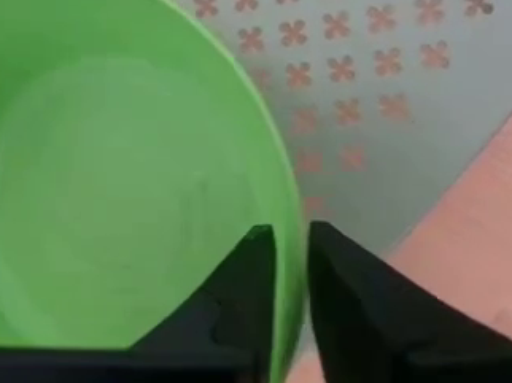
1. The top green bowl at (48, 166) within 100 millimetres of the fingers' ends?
yes
